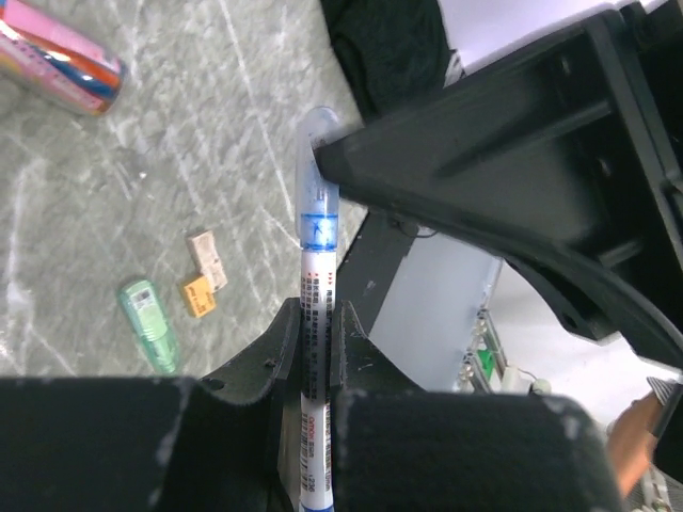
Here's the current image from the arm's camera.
The yellow eraser is roughly 0.023 m across.
Of the yellow eraser and the pink tube, the camera is farther from the yellow eraser.
In camera coordinates, the green clip has a depth of 0.330 m.
The estimated length of the yellow eraser is 0.033 m.
The distance from the camera to the thin white pen comes out to 0.128 m.
The distance of the pink tube at [59, 64] from the yellow eraser at [197, 296] is about 0.195 m.
